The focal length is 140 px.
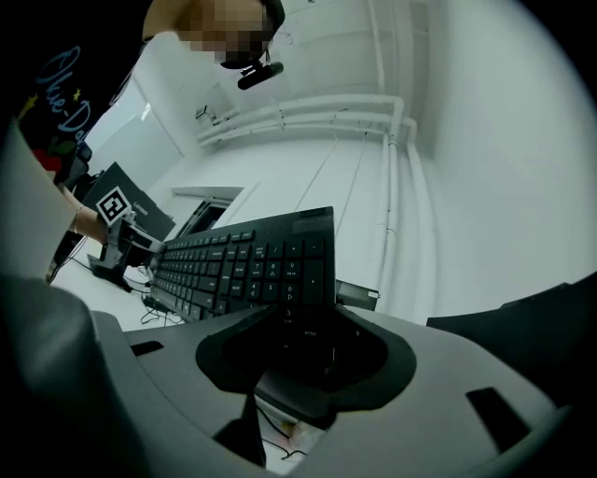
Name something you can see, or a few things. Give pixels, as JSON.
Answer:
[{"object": "keyboard", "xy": [242, 267]}]

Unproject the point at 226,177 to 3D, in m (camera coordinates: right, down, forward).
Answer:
(-0.883, -0.670, 1.387)

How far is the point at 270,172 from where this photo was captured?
121.9cm

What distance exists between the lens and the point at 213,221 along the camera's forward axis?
55.72 inches

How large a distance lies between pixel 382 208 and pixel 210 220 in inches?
66.87

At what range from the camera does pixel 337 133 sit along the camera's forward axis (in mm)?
1342

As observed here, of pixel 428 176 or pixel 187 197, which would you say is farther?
pixel 187 197

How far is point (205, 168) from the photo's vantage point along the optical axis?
5.971 feet

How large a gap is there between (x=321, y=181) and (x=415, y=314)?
3.090ft

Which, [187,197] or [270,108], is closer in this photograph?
[270,108]

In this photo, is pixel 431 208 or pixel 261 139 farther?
pixel 261 139

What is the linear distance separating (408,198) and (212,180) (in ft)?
6.380

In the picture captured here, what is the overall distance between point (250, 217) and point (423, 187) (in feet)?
3.671

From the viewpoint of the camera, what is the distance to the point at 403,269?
0.526 metres

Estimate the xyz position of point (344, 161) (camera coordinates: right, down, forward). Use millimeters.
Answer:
(326, -632, 1073)

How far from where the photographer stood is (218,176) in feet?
4.800

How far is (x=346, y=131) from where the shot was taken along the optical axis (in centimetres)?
127.6

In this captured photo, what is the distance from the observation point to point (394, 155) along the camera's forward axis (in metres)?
0.898
